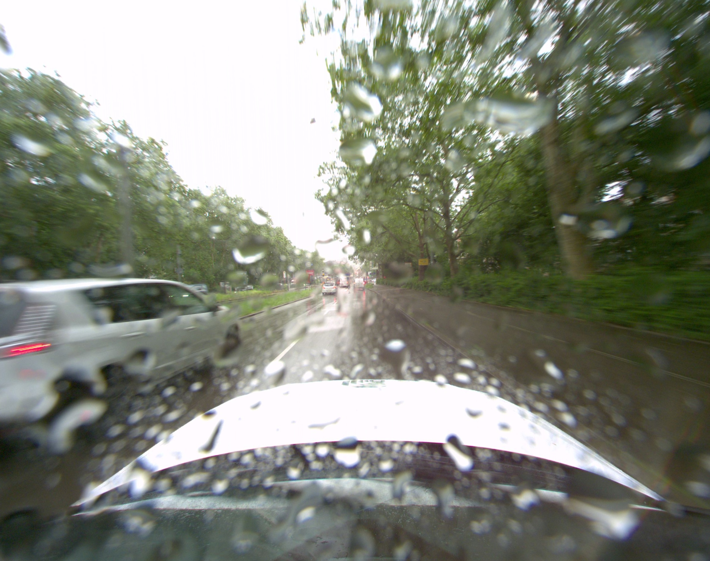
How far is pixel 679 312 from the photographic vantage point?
5.27m

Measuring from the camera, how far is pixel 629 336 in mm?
5519

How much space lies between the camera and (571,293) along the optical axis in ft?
26.9

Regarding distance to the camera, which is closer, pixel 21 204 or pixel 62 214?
pixel 21 204

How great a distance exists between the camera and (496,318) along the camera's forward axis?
28.3 ft

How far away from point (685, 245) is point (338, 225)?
20.5 m

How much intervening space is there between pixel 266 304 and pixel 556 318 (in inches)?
549

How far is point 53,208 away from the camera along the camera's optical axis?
17.4 meters

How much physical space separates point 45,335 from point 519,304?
1230cm

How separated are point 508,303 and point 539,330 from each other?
207 inches

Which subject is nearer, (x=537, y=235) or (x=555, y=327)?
(x=555, y=327)

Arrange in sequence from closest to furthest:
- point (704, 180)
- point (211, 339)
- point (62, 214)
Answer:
point (211, 339), point (704, 180), point (62, 214)

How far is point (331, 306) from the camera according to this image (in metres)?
30.8

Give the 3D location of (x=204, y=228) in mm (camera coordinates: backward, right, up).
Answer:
(-46392, -27172, 8698)

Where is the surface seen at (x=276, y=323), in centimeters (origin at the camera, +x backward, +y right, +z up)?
(-974, -307, -163)

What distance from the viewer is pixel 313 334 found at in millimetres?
7664

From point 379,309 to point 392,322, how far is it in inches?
1873

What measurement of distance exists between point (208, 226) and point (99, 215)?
106 ft

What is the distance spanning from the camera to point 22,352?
2.18m

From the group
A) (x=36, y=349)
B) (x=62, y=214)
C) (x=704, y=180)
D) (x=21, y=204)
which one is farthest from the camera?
(x=62, y=214)

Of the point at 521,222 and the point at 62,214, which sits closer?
the point at 62,214

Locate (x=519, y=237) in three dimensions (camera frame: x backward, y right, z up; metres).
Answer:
(-31.24, 18.73, 4.78)

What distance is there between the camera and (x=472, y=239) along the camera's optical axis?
36.2m
